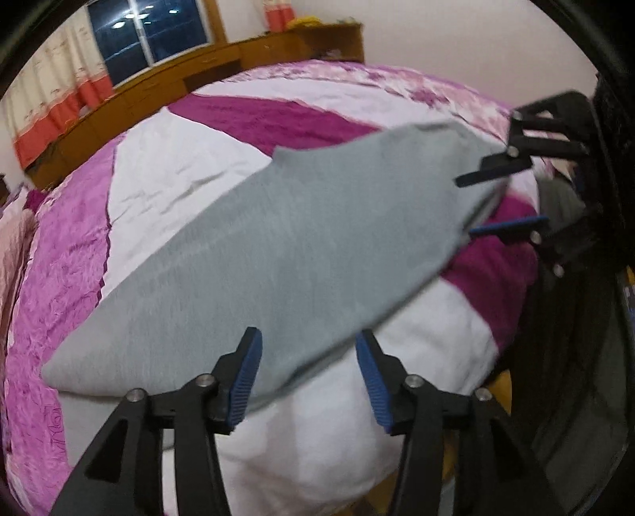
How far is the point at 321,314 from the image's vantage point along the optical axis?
6.51 inches

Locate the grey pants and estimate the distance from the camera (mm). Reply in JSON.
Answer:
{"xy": [277, 246], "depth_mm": 204}

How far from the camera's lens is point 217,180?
0.30 meters

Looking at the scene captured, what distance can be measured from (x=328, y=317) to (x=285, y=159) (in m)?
0.19

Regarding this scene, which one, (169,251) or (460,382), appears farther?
(169,251)

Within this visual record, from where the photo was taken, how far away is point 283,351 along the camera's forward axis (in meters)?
0.15

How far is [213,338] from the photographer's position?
16.4 cm

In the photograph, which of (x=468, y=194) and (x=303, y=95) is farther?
(x=303, y=95)

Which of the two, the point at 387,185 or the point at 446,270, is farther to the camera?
the point at 387,185

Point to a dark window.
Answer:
(146, 31)

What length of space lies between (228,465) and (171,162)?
481 millimetres

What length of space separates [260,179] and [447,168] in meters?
0.22

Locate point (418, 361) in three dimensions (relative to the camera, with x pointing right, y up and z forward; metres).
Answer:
(0.074, -0.059, 0.140)

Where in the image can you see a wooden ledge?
[222, 64]

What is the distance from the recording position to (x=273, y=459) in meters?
0.11

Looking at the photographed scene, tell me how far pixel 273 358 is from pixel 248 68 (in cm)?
258.3

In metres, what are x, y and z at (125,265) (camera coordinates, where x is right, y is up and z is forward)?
(-0.222, 0.007, 0.238)

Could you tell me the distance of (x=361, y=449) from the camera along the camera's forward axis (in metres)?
0.11

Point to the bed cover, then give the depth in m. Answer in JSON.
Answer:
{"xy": [166, 170], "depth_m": 0.369}

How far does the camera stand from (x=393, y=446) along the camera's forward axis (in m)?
0.11

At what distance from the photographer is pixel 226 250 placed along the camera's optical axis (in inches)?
8.24
